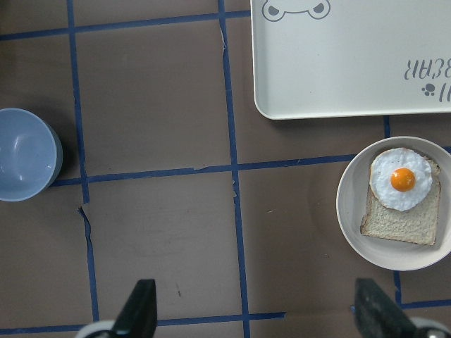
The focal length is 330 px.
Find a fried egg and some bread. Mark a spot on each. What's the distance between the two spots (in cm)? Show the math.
Fried egg: pixel (399, 176), depth ≈ 47.2 cm
Bread: pixel (414, 225), depth ≈ 48.9 cm
Gap in the image plane ≈ 8.0 cm
Depth gap = 48.9 − 47.2 = 1.7 cm
Distance = √(gap in the image plane² + depth gap²) = √(8.0² + 1.7²) = 8.2 cm
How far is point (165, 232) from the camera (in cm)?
52.1
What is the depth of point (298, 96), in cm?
50.9
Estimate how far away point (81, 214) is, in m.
0.525
